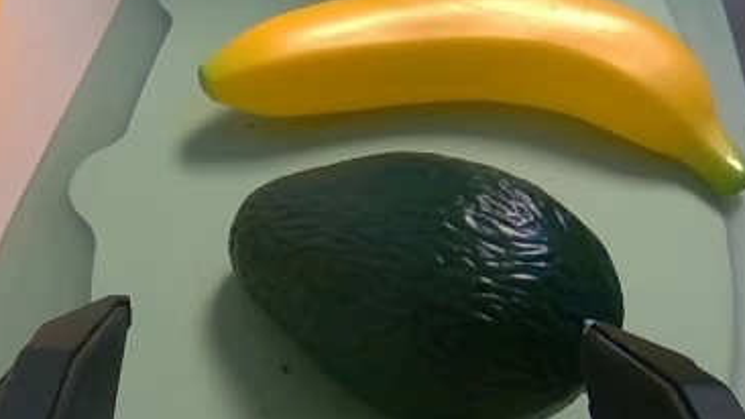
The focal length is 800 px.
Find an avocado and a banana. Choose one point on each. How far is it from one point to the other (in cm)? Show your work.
Avocado: pixel (438, 283), depth ~ 14.3 cm
Banana: pixel (575, 53), depth ~ 22.0 cm
Difference in the image plane ~ 8.3 cm
Depth difference = 22.0 - 14.3 = 7.7 cm
Total distance = sqrt(difference in the image plane**2 + depth difference**2) = sqrt(8.3**2 + 7.7**2) = 11.3 cm
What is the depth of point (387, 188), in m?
0.16
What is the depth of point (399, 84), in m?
0.23
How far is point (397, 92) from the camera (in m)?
0.23
